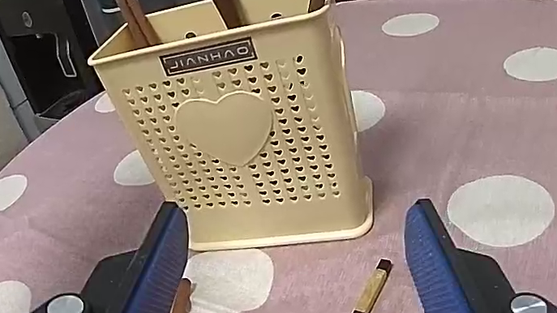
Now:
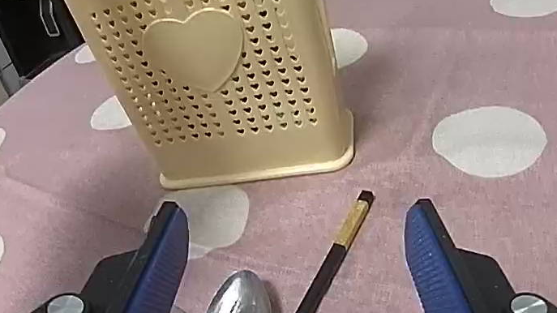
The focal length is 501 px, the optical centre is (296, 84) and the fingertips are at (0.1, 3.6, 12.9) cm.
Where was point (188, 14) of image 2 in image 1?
[220, 95]
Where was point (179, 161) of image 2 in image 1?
[206, 226]
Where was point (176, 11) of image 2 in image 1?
[208, 92]
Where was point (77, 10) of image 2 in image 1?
[110, 84]
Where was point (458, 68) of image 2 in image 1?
[472, 137]
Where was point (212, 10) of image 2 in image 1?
[243, 92]
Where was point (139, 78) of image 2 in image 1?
[169, 150]
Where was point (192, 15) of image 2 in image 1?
[224, 97]
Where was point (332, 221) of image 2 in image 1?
[353, 289]
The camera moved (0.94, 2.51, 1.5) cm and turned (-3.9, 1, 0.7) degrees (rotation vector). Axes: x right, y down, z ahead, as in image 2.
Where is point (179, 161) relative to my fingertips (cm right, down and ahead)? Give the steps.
In image 1: (206, 226)
Lens distortion: too large to triangulate
Estimated depth ~ 31.7 cm
Right of the camera ~ -7.6 cm
Down from the camera ~ 5.0 cm
Offset = (right, down, depth) - fingertips = (-7.6, 5.0, 31.7) - (0.1, 3.6, 12.9) = (-7.7, 1.4, 18.8) cm
Is that point where the fingertips would close? no
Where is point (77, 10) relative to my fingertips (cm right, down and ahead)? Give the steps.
In image 1: (110, 84)
Lens distortion: too large to triangulate
Estimated depth ~ 25.7 cm
Right of the camera ~ -12.2 cm
Down from the camera ~ -4.1 cm
Offset = (right, down, depth) - fingertips = (-12.2, -4.1, 25.7) - (0.1, 3.6, 12.9) = (-12.3, -7.7, 12.8) cm
Is that point where the fingertips would close? no
